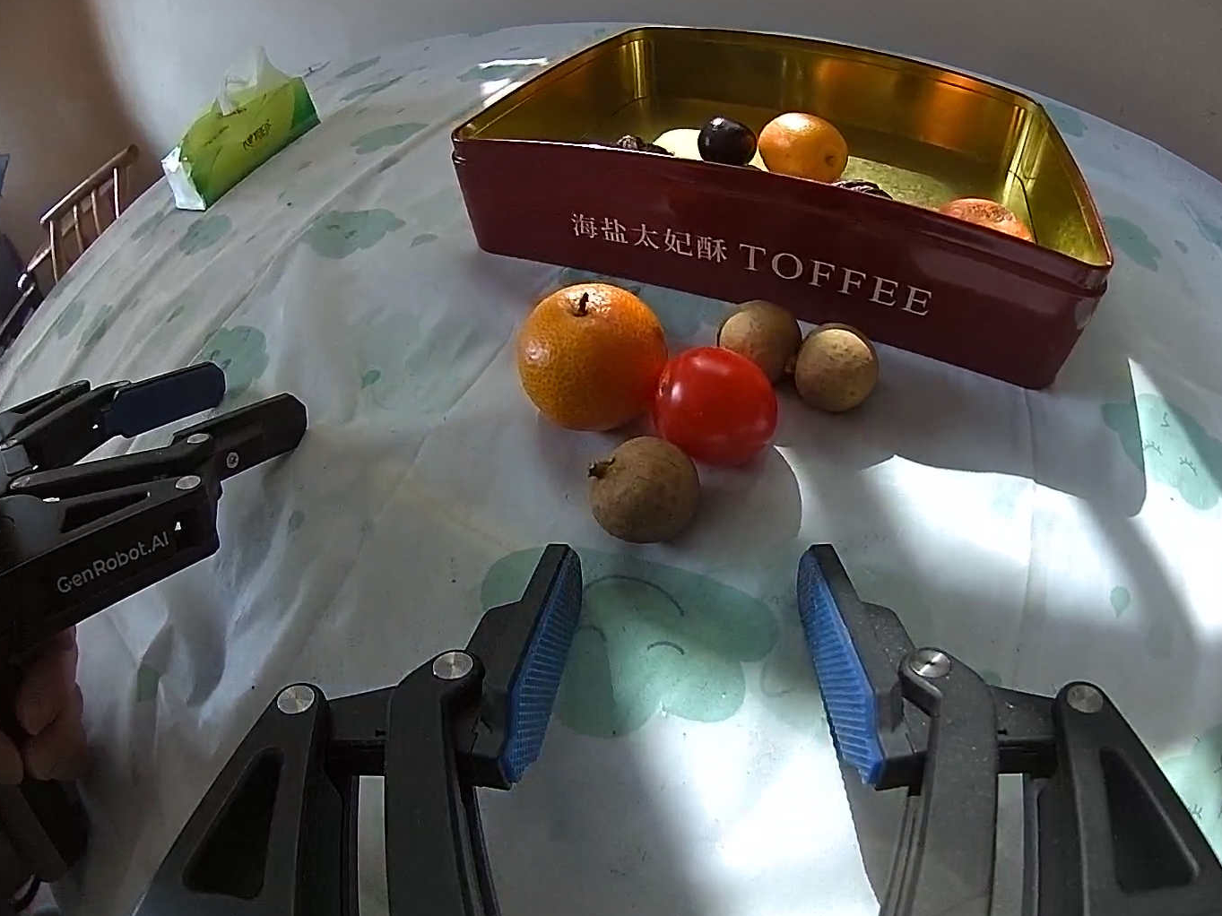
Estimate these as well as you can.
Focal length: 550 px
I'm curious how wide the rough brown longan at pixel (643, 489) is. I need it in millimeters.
25 millimeters
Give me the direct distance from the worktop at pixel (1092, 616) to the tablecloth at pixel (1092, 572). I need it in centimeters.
1.3 centimeters
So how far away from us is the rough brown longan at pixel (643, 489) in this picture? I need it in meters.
0.118 meters
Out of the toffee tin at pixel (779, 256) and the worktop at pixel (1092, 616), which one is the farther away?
the toffee tin
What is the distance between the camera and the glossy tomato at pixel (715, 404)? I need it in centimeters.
12.9 centimeters
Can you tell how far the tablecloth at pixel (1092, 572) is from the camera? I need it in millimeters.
119 millimeters
